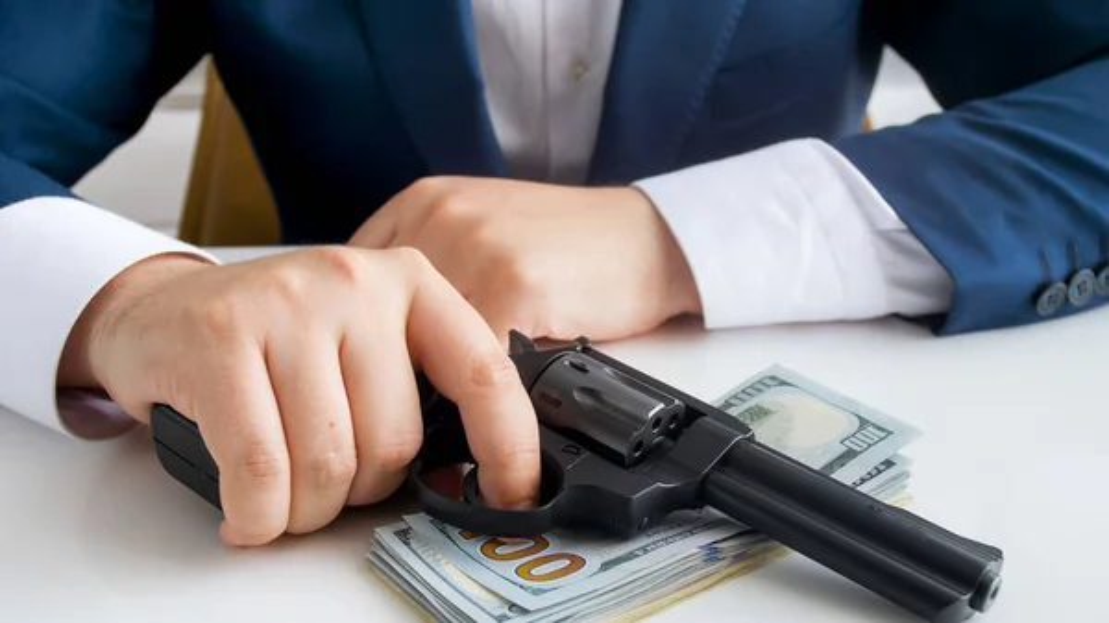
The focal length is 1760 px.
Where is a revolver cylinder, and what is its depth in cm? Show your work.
Location: (605, 407)
Edges: (536, 379), (671, 433)
Span in the image = √((671 − 536)² + (433 − 379)²) = 145 px
Real span ≈ 4.3 cm
Depth = focal length × real span / span in the image = 1760 × 4.3 / 145 = 52.2 cm
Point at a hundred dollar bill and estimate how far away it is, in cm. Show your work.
Location: (816, 424)
Edges: (727, 392), (899, 450)
Span in the image = √((899 − 727)² + (450 − 392)²) = 182 px
Real span ≈ 5.8 cm
Depth = focal length × real span / span in the image = 1760 × 5.8 / 182 = 56.1 cm
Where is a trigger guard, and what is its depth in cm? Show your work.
Location: (487, 514)
Edges: (416, 496), (557, 509)
Span in the image = √((557 − 416)² + (509 − 496)²) = 142 px
Real span ≈ 4.1 cm
Depth = focal length × real span / span in the image = 1760 × 4.1 / 142 = 50.8 cm
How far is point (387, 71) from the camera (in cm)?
74.8
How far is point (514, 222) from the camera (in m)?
0.64
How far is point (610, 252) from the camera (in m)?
0.64
